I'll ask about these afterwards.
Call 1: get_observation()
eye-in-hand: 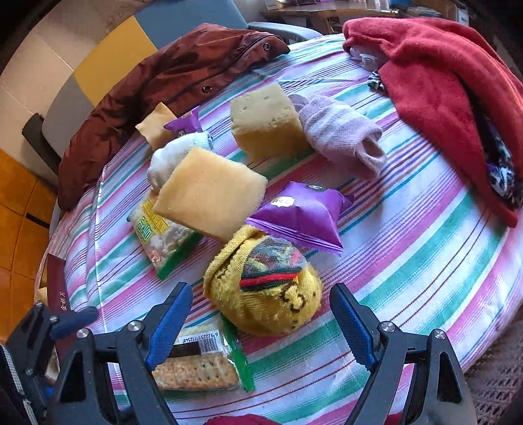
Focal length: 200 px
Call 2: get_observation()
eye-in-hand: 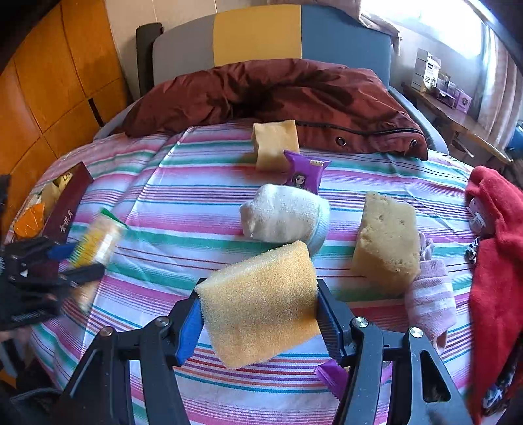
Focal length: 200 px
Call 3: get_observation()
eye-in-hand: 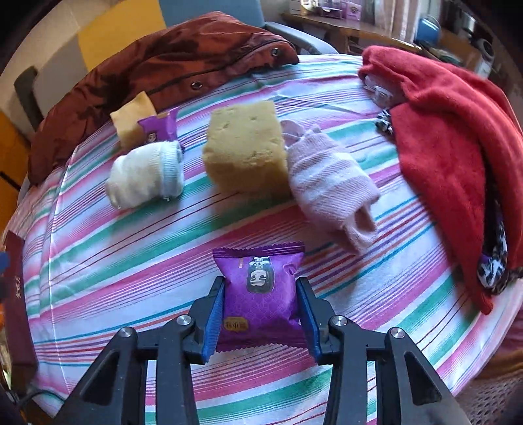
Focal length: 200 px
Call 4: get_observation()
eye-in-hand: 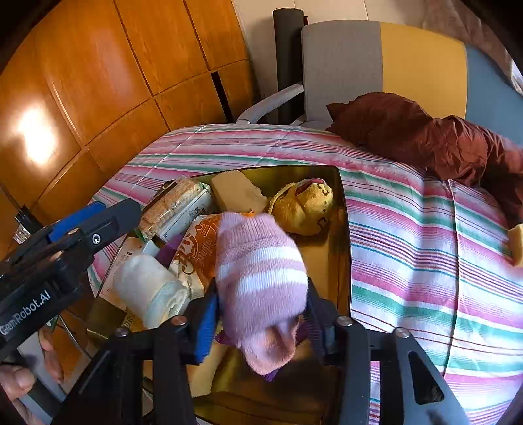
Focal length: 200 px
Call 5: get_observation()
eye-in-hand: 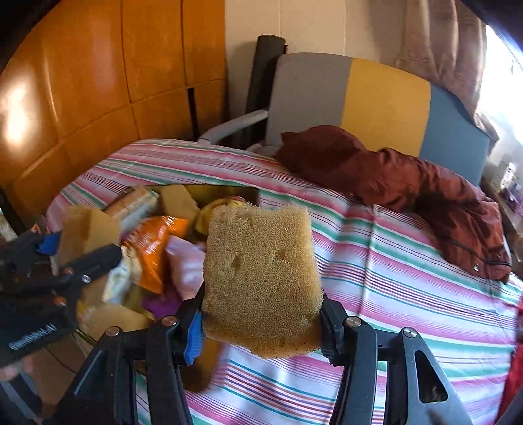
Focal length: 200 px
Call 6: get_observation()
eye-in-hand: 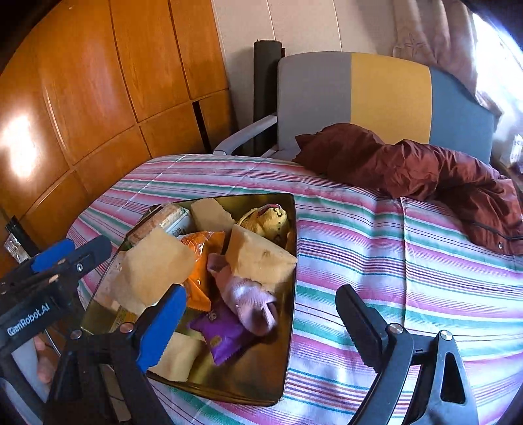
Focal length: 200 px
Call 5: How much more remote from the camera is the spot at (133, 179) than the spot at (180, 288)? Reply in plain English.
Around 10.4 inches deeper.
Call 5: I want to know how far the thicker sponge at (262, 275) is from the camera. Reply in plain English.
The thicker sponge at (262, 275) sits about 3.6 inches away.
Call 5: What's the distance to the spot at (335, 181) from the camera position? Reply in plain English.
Looks like 13.4 inches.
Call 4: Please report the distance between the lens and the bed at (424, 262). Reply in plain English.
That's 6.8 inches.
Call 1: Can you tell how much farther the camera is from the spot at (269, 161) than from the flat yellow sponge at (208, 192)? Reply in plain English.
2.2 inches more distance.
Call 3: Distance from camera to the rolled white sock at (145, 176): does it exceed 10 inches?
Nope
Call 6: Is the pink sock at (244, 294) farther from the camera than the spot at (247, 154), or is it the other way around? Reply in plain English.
Farther: the spot at (247, 154)
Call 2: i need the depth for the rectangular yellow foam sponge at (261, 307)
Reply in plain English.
That's 3.9 inches.
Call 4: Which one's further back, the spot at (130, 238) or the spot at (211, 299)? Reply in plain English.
My answer is the spot at (130, 238).
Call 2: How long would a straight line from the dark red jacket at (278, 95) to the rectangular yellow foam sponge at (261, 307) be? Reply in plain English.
I get 12.4 inches.
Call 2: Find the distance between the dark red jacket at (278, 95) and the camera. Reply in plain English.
Around 10.8 inches.
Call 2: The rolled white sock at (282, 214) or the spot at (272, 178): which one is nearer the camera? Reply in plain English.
That's the rolled white sock at (282, 214).
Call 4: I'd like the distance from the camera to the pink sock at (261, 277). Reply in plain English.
The camera is 3.7 inches from the pink sock at (261, 277).
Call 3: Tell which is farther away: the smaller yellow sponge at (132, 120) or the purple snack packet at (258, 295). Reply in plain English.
The smaller yellow sponge is more distant.
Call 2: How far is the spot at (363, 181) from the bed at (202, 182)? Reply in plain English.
I get 8.1 inches.
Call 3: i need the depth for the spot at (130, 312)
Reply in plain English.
Roughly 5.0 inches from the viewpoint.
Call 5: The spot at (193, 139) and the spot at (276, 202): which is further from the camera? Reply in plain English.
I'd go with the spot at (193, 139).
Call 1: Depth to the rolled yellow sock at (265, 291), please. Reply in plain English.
Roughly 3.6 inches.
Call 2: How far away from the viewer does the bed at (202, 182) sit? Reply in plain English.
9.6 inches from the camera.
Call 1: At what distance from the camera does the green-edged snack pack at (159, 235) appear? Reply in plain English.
About 6.5 inches.
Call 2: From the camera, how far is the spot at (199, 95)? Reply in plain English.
11.0 inches or so.
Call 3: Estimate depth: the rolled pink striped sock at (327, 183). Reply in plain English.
Approximately 4.4 inches.
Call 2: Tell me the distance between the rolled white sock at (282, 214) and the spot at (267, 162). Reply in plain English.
I'd say 3.9 inches.
